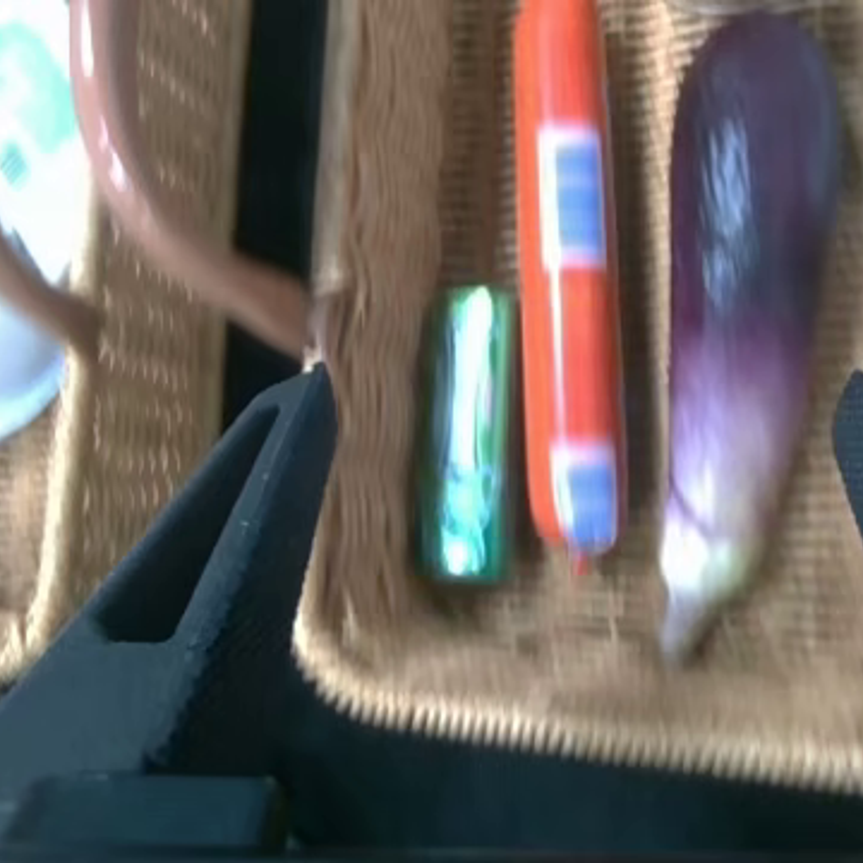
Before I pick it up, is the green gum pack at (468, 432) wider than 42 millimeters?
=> Nope.
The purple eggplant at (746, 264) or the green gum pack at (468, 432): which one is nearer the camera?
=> The purple eggplant is in front.
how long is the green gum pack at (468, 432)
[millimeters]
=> About 87 millimeters, I think.
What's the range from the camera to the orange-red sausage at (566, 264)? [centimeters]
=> Depth: 21.7 centimeters.
